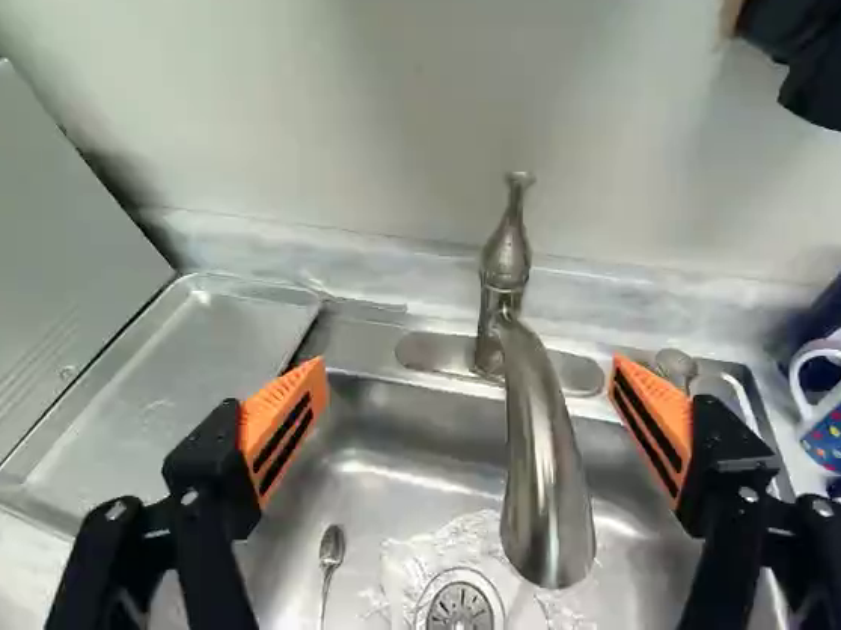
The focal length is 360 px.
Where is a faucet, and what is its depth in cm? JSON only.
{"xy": [547, 532], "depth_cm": 18.3}
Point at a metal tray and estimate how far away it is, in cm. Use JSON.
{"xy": [216, 336], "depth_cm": 48.8}
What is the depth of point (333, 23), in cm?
30.6
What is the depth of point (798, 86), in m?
0.21
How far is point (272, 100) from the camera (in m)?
0.37
